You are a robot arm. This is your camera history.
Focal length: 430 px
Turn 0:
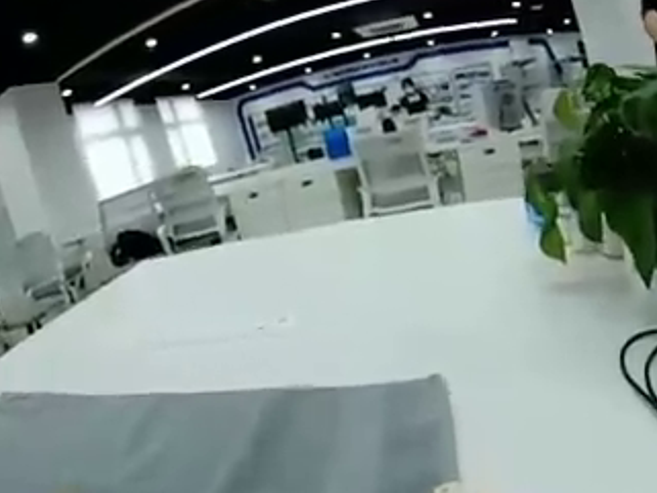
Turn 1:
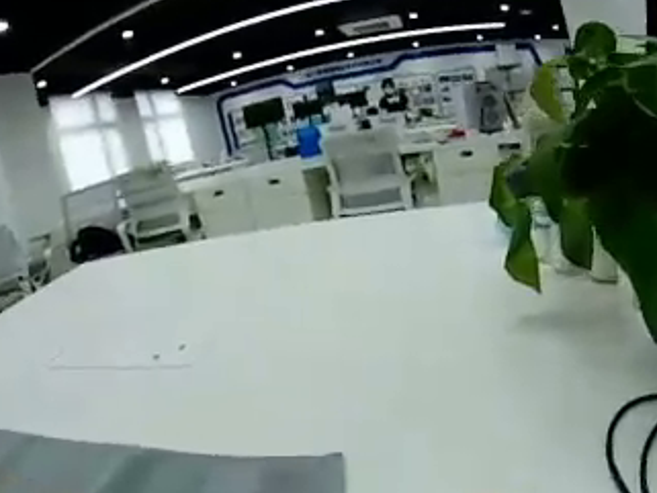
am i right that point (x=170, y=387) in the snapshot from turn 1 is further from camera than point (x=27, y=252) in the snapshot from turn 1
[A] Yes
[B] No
B
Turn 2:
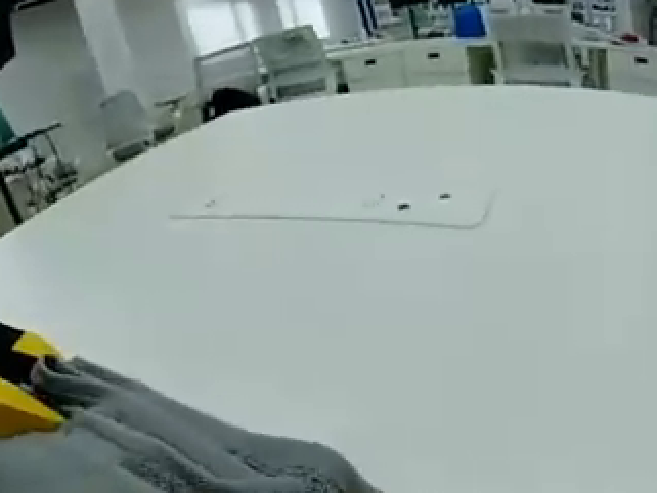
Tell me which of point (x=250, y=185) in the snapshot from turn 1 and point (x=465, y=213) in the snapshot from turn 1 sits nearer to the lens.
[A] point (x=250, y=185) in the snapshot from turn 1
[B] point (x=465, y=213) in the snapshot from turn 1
B
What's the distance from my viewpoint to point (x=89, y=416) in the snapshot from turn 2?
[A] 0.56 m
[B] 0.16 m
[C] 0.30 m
B
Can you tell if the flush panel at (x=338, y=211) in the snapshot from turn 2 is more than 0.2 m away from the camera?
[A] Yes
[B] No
A
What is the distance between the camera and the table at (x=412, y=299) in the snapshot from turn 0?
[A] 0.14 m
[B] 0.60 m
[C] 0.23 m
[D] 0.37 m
B
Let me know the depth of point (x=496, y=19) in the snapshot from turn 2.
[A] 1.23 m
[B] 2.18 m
B
